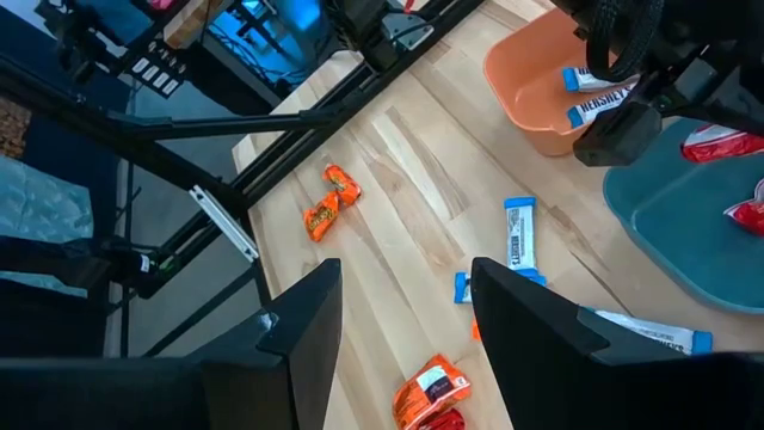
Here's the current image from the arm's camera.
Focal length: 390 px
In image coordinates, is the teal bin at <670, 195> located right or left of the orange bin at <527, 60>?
Right
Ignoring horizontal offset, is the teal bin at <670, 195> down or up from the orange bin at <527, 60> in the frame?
Down
